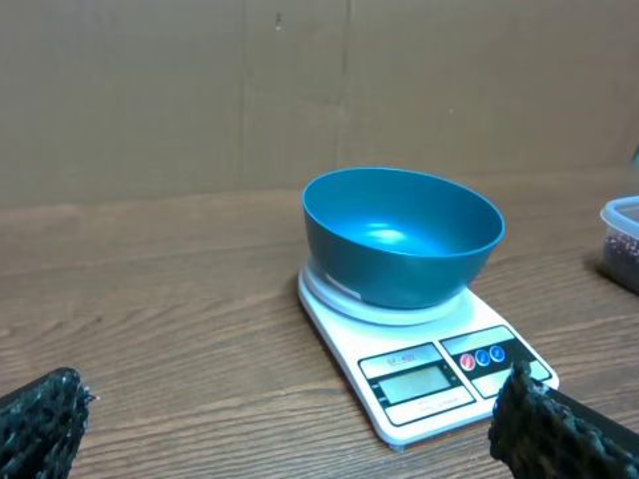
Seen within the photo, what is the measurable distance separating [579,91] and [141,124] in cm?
74.7

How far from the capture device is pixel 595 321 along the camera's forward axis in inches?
16.75

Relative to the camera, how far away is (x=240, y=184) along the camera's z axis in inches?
24.77

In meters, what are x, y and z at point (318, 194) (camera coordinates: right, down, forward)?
(-0.001, -0.041, 0.402)

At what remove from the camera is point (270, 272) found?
448mm

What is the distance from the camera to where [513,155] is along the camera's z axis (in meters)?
0.804

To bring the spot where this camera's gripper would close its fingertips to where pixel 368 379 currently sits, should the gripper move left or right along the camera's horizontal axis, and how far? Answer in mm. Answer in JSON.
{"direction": "right", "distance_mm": 39}

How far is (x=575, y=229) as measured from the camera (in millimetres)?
609

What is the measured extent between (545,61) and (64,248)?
771mm

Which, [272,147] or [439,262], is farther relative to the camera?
[272,147]

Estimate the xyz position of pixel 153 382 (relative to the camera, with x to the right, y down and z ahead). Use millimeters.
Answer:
(-121, 104, 308)

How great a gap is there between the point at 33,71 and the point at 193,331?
0.365m

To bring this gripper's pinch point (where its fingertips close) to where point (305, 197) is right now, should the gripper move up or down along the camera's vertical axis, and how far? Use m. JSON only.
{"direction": "up", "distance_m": 0.070}

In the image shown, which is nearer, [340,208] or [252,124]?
[340,208]

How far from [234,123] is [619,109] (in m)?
0.750

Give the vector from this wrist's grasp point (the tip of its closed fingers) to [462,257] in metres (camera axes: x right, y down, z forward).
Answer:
(0.105, -0.021, 0.211)

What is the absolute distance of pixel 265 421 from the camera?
289 millimetres

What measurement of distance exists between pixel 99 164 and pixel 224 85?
0.191 meters

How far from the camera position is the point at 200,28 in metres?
0.517

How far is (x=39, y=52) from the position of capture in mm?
466

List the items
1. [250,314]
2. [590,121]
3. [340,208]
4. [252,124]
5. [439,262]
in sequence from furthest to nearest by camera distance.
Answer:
[590,121] → [252,124] → [340,208] → [250,314] → [439,262]

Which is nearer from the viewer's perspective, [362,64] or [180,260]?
[180,260]

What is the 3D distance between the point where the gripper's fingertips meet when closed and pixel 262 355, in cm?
25.8

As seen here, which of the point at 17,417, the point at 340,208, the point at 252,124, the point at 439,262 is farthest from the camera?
the point at 252,124

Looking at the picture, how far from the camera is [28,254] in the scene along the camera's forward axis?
0.434 metres

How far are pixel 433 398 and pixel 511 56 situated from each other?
61.5cm

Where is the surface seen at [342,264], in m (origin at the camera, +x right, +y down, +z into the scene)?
(0.017, 0.019, 0.327)
